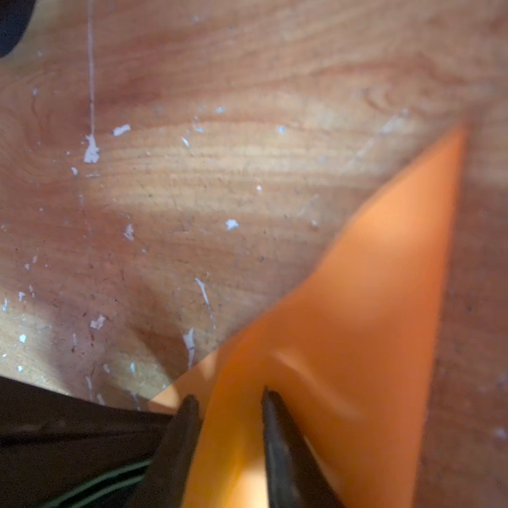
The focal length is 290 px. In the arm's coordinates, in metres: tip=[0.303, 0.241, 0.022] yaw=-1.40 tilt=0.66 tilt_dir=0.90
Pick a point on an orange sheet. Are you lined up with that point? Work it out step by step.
Orange sheet: pixel (339, 348)
Going straight down, the gripper lands at: (233, 411)
Offset right in the picture ≈ 0.033 m
Offset up in the picture ≈ 0.024 m
Picture right, in the arm's axes = (cos(yaw), sin(yaw)) = (cos(-1.40), sin(-1.40)) = (0.170, -0.985)
Picture up, in the arm's axes = (-sin(yaw), cos(yaw)) = (0.985, 0.170)
Move = offset right · picture right + offset up · picture up = 0.033 · (0.170, -0.985) + 0.024 · (0.985, 0.170) = (0.029, -0.028) m
Target = tip + move = (0.303, 0.241) + (0.029, -0.028) = (0.332, 0.213) m
Distance to move = √(0.029² + (-0.028)²) = 0.040 m
Lined up (within 0.02 m)? 0.040 ≥ 0.02, so no
